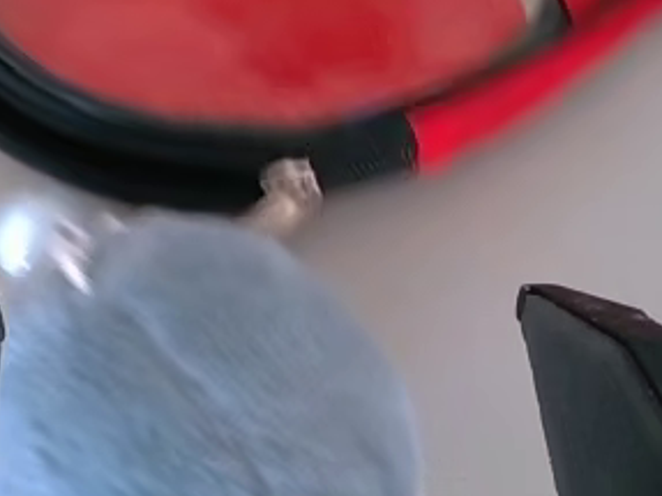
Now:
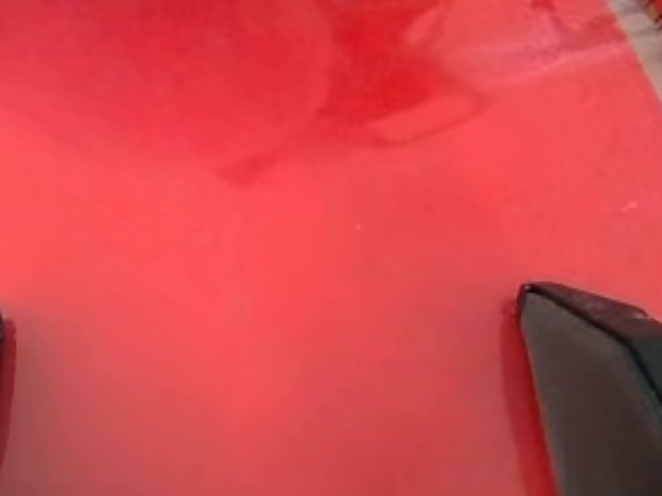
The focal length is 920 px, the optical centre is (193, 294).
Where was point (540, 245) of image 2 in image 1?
out of view
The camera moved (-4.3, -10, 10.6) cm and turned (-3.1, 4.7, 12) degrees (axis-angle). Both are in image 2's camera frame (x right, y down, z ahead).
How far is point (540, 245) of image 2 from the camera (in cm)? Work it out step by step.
Same point in image 1: out of view, so can't triangulate
Depth by eye ≈ 14.2 cm
